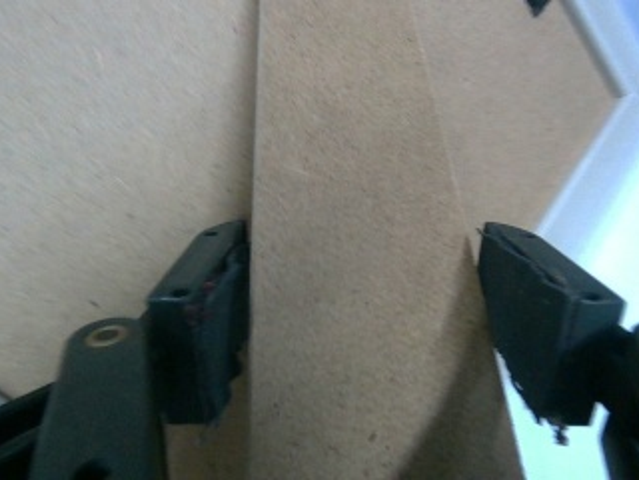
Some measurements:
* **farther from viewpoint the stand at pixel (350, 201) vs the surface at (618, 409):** The stand at pixel (350, 201).
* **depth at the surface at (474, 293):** 0.091 metres.
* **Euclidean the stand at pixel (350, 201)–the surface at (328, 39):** 0.047 metres.
